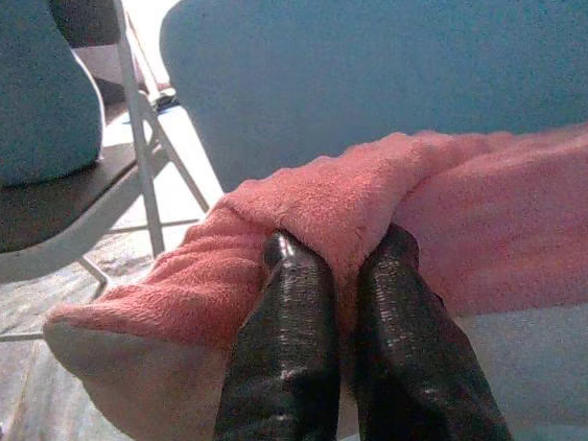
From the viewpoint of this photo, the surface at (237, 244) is 11.1 cm away.
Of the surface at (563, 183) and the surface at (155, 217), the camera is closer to the surface at (563, 183).
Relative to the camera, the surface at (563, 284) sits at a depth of 9.3 cm.
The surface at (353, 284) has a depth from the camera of 7.7 cm.
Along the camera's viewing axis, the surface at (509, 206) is 10.5 cm out.
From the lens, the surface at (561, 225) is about 10.0 cm away.
